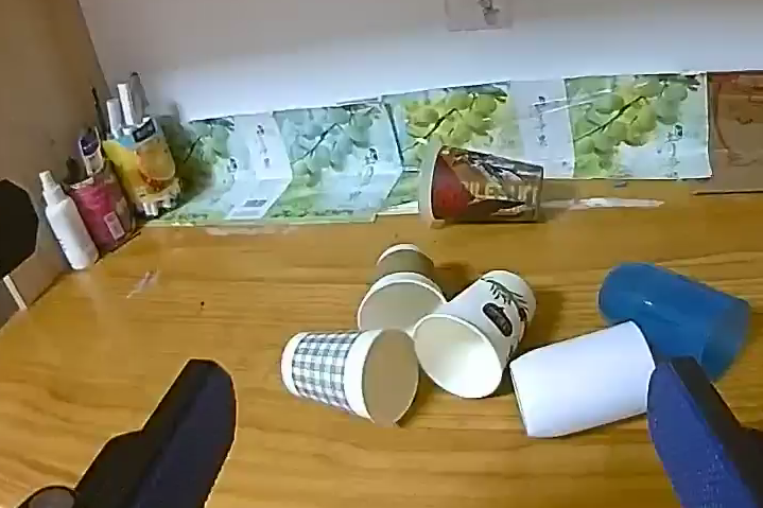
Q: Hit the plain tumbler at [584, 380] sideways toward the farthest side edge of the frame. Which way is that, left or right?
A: left
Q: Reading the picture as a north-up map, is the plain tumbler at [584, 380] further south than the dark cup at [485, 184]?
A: yes
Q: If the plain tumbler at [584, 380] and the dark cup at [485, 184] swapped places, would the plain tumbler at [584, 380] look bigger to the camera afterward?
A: no
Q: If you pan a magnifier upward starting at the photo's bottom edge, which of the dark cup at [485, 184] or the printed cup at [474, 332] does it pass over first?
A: the printed cup
